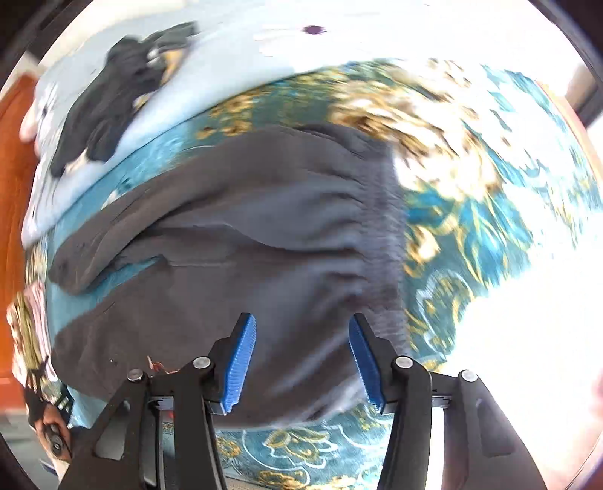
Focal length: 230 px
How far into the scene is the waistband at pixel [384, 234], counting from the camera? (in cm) 20.3 cm
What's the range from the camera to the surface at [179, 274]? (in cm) 23.5 cm
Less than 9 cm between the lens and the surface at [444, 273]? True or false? false
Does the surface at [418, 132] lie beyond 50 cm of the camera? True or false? false
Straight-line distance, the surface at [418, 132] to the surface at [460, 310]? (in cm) 20.7 cm
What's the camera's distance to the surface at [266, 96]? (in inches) 10.8 in
